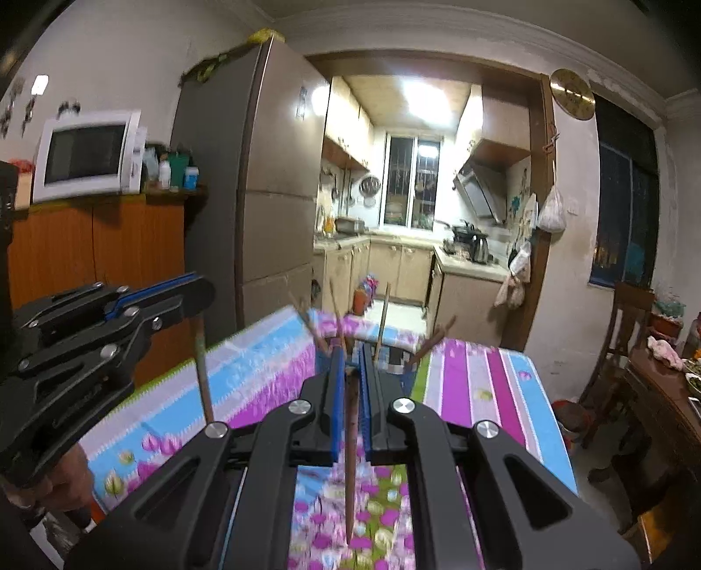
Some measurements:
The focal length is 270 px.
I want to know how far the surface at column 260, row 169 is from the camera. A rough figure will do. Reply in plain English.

It's 91 cm away.

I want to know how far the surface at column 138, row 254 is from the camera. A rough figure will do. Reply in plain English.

It's 71 cm away.

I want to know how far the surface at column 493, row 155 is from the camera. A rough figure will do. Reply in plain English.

It's 167 cm away.

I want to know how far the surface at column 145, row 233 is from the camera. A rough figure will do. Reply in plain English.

It's 72 cm away.

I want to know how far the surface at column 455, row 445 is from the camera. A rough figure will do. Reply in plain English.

It's 7 cm away.

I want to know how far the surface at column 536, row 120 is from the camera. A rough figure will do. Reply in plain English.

It's 113 cm away.

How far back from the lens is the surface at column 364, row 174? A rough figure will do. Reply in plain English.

The depth is 342 cm.

